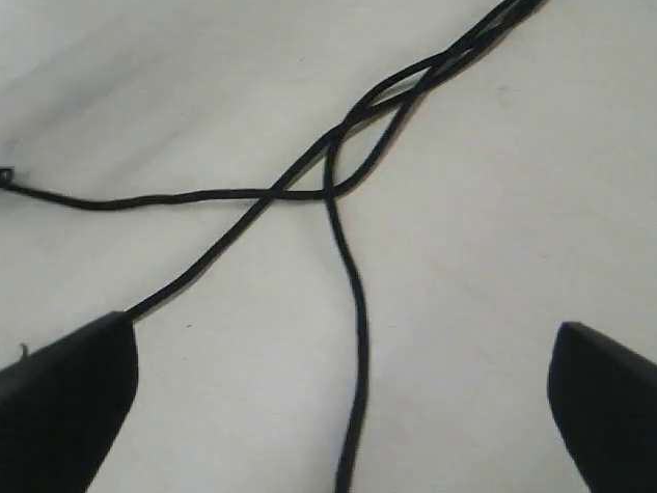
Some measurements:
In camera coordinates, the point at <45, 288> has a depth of 31.4 centimetres.
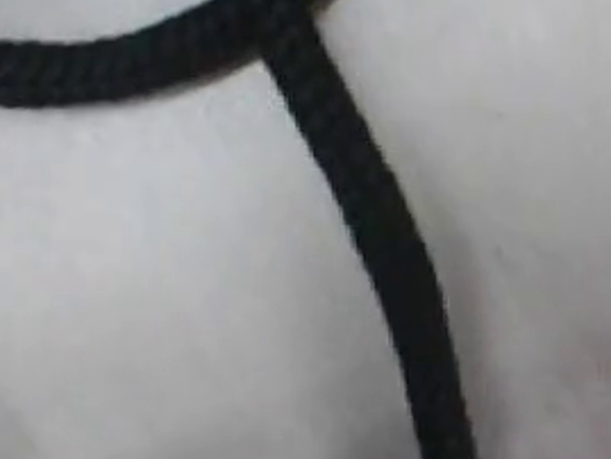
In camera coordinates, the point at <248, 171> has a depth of 12.2 centimetres.
